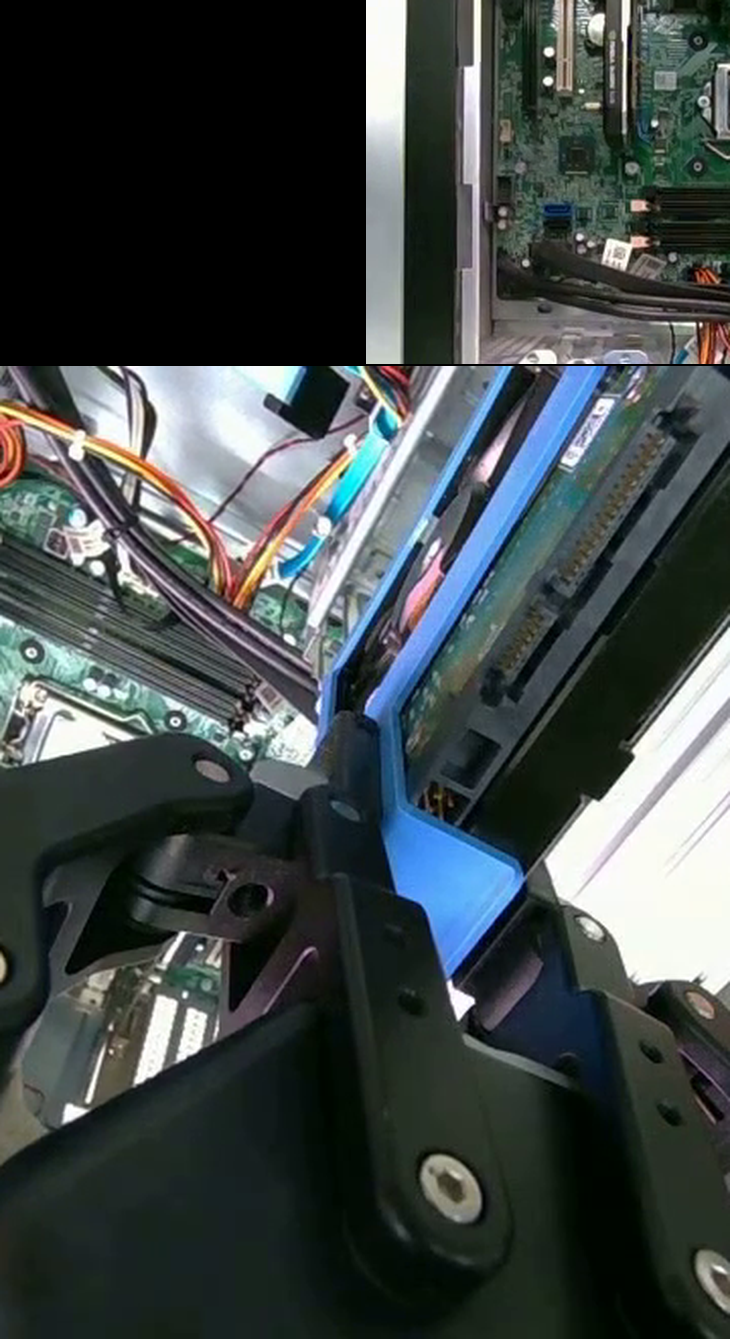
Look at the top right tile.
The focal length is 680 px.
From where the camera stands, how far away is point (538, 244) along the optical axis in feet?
1.160

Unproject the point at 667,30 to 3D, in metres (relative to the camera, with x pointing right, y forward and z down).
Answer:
(0.071, 0.411, -0.089)

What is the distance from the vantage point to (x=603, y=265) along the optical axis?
32.8 centimetres

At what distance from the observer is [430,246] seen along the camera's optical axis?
25.0cm

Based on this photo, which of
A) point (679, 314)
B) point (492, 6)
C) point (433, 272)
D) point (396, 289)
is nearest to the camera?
point (433, 272)

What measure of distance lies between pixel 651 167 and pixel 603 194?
0.033 meters

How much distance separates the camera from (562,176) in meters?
0.405

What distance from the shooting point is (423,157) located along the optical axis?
25.5 cm

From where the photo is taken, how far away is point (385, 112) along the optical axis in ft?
1.458

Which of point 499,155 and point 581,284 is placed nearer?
point 581,284

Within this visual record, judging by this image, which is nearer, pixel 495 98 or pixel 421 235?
pixel 421 235

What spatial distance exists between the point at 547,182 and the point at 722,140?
10.6 centimetres

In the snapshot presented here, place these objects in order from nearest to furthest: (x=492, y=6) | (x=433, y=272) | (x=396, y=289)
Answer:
1. (x=433, y=272)
2. (x=492, y=6)
3. (x=396, y=289)

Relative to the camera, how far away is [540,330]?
40.4 centimetres

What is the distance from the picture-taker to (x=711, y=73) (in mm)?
404

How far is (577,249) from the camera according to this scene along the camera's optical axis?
39.3cm

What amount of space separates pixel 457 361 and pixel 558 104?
0.201 meters

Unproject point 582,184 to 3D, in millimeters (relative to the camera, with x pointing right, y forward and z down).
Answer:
(21, 403, 2)

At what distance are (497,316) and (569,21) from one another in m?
0.179

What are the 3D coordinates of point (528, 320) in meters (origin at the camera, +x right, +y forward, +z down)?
(-0.012, 0.404, 0.083)

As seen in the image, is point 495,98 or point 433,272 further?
point 495,98

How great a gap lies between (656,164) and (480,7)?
0.551 feet

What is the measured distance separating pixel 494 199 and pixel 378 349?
124 millimetres
